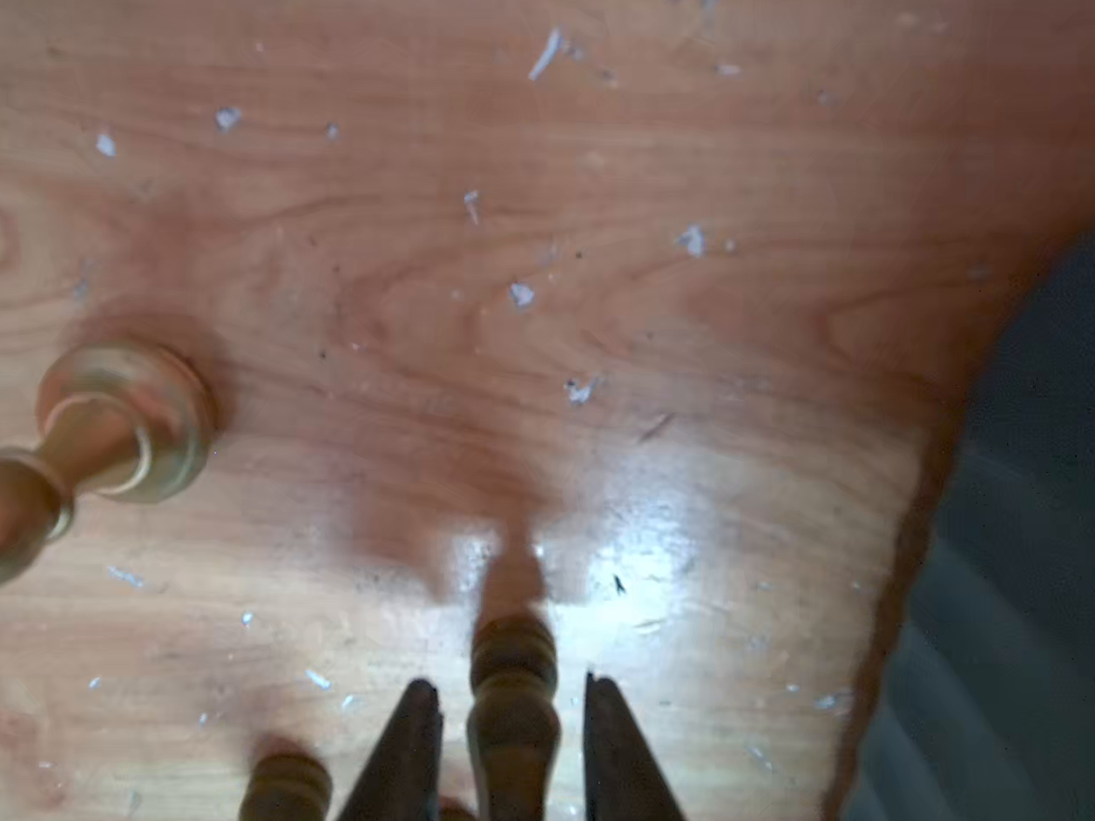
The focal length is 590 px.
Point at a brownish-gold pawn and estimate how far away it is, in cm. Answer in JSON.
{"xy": [512, 662], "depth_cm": 10.4}
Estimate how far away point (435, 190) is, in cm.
8.6
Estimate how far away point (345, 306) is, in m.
0.091
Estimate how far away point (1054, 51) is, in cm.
8.0
